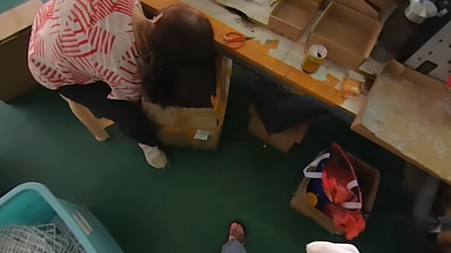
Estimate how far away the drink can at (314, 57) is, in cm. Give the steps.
Edges: (321, 45), (305, 72)
Physical size parallel to the image plane ≈ 11.1 cm
Apparent size = sqrt((321 - 305)^2 + (72 - 45)^2) = 31 px
Focal length ≈ 240 px
Depth = focal length * physical size / apparent size = 240 * 11.1 / 31 = 85.9 cm
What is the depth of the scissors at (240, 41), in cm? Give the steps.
Edges: (223, 36), (254, 38)
Physical size parallel to the image plane ≈ 11.5 cm
Apparent size = sqrt((254 - 223)^2 + (38 - 36)^2) = 31 px
Depth = focal length * physical size / apparent size = 240 * 11.5 / 31 = 89.0 cm
